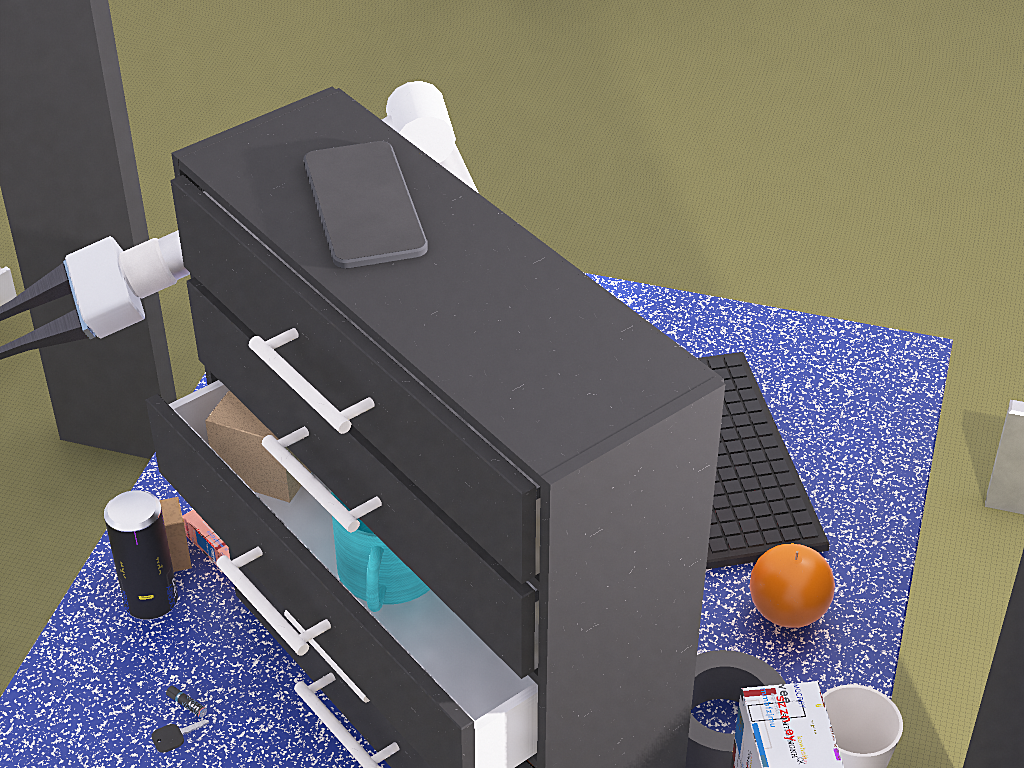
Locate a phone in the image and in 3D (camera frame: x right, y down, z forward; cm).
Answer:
[364,205], at (-11.2, -13.6, 137.0)

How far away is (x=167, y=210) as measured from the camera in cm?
367.3

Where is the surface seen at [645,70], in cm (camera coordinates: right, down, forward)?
(30.2, -70.8, 406.1)

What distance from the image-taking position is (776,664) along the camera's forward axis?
171.5 cm

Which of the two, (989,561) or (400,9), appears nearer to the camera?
(989,561)

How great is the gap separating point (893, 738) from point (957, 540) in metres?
1.49

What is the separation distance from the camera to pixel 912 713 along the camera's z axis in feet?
8.94

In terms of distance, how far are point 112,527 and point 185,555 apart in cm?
13.5

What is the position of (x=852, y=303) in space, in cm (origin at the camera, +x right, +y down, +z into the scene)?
(65.3, -15.4, 344.8)

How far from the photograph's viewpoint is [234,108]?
3.95m

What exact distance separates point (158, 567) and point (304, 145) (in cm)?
48.5

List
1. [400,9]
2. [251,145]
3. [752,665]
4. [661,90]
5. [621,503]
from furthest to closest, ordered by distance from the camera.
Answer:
[400,9] > [661,90] > [752,665] > [251,145] > [621,503]

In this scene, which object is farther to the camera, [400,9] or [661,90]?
[400,9]

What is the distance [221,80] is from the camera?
158.80 inches

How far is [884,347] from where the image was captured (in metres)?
2.06

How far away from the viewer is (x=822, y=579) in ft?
5.60

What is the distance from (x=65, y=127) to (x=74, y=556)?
0.73 m

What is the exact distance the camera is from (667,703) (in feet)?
4.71

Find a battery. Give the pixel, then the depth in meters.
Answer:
(186, 701), 1.670 meters
